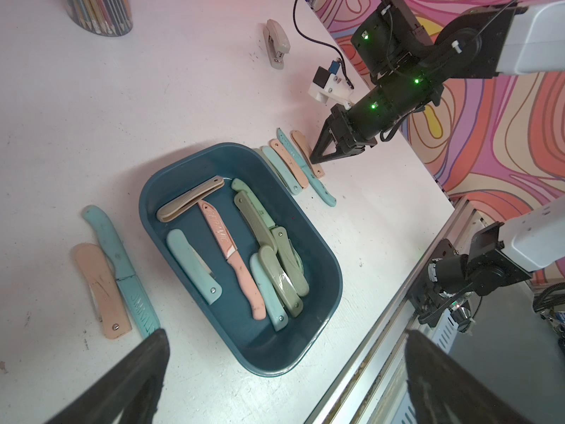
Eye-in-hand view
Input: Is the pale blue knife @ (193, 265) right of the gripper or left of it?
Output: left
Input: Is the green knives right of the gripper or left of it?
Output: left
Input: Is the pink knife @ (237, 267) right of the gripper or left of it?
Output: left
Input: what is distance of the green knives to the camera
Use cm. Just the number.
Output: 31.8
Input: What is the projected distance from the fingertips to the pink knife @ (237, 267) along the approach direction, in cm? Just the number.
Output: 17.5
